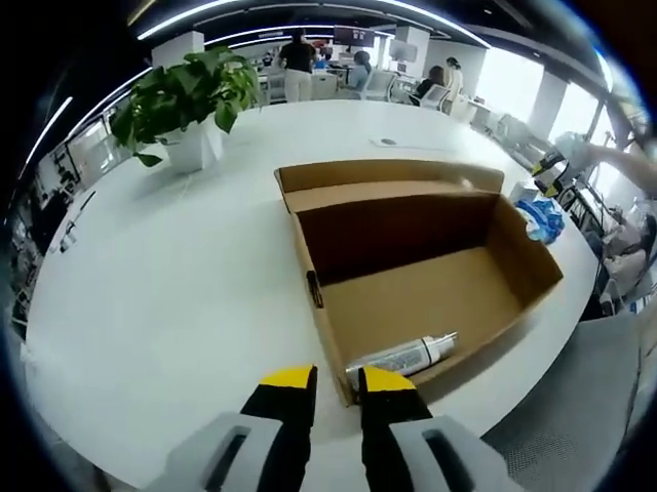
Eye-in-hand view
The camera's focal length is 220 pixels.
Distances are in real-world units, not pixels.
Could you work out the distance between the spot at pixel (447, 128) and the spot at pixel (336, 153)? No need to be exact.
=> about 62 cm
From this vantage point, how far off is the spot at pixel (197, 189)? No need to be exact.
=> about 35 cm
Let me know how far beyond the spot at pixel (449, 278) the spot at pixel (447, 128) sits along the viewing direction. No need to be exact.
=> about 43 cm
From the camera, how far is the spot at pixel (380, 296)? No need to be exact.
=> about 23 cm
Of the two, the spot at pixel (336, 153) and the spot at pixel (416, 356), which is closest to the camera?
=> the spot at pixel (416, 356)
What's the range from the camera to the spot at pixel (400, 345)? No need to be exact.
=> about 18 cm
